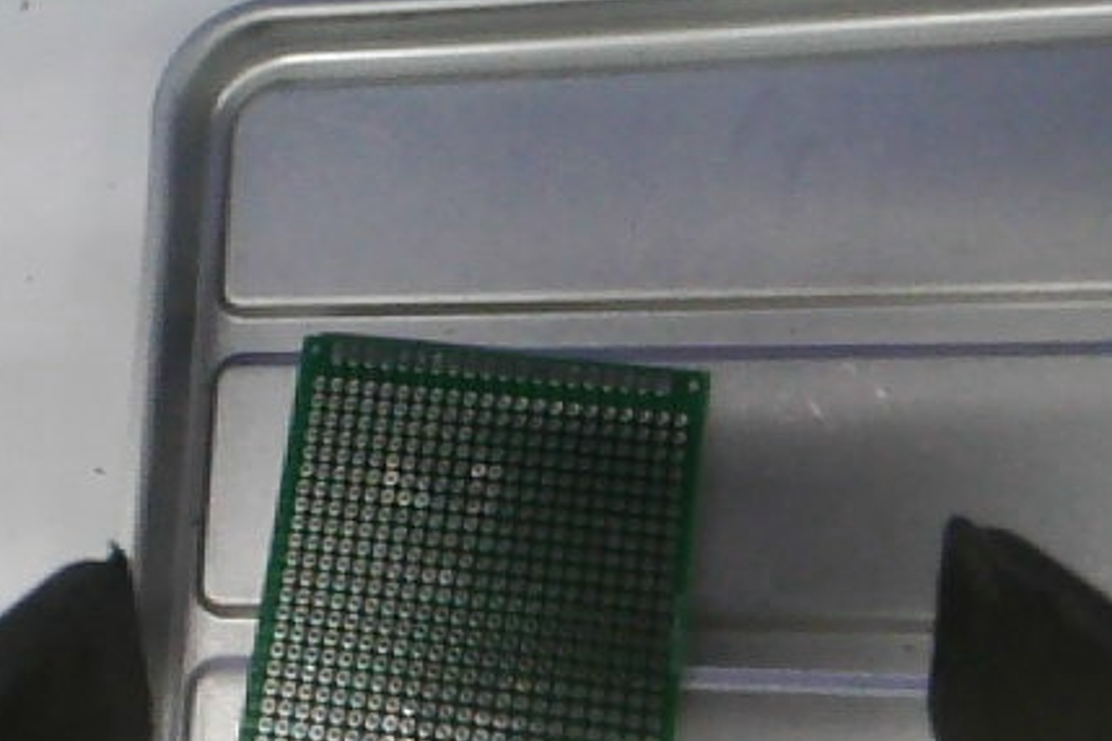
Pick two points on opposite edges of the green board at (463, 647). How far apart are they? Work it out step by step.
Real span ≈ 6.0 cm
Opposite edges: (259, 626), (680, 670)
Span in pixels = √((680 − 259)² + (670 − 626)²) = 423 px
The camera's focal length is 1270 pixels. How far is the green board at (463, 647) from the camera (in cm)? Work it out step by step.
Depth = focal length × real span ÷ span in pixels = 1270 × 6.0 ÷ 423 = 18.0 cm
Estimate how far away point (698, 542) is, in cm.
17.7
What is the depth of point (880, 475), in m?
0.175
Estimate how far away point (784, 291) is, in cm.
18.3
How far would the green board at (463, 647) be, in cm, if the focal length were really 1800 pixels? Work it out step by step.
Depth = focal length × real span ÷ span in pixels = 1800 × 6.0 ÷ 423 = 25.5 cm
